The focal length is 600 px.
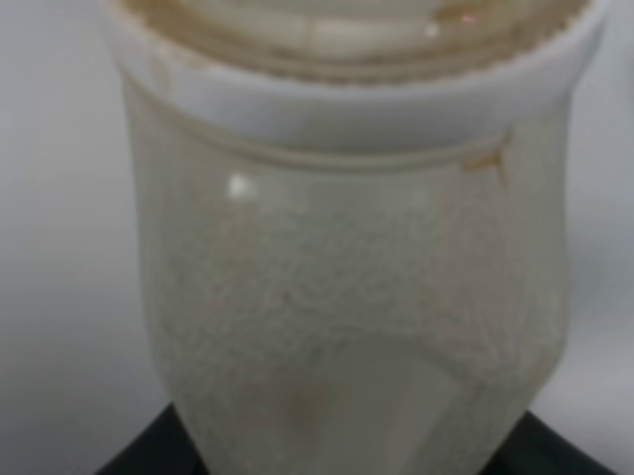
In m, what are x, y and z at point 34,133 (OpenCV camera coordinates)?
(-0.107, -0.040, 0.229)

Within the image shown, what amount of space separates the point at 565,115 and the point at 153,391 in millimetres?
198

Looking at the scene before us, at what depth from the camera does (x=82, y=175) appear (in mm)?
219

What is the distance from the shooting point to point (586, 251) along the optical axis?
21.1 cm

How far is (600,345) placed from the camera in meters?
0.184

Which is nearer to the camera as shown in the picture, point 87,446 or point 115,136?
point 87,446

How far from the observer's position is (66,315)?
18.3 cm

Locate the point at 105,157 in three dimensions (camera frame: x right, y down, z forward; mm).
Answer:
(-79, -30, 225)

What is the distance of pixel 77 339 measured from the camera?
0.178 metres

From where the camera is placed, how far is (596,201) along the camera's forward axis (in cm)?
22.6

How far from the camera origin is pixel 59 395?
16.7cm

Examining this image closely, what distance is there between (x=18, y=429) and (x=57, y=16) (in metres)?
0.194

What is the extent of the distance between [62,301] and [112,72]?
0.369ft

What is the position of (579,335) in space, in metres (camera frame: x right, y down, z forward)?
(0.080, 0.030, 0.187)

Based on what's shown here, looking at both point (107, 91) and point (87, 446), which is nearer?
point (87, 446)

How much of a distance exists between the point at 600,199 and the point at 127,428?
18.1 cm

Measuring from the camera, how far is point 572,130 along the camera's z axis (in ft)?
0.824

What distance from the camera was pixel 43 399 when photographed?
166 mm

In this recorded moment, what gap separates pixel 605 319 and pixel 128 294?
0.149 m

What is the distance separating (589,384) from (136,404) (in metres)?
0.128
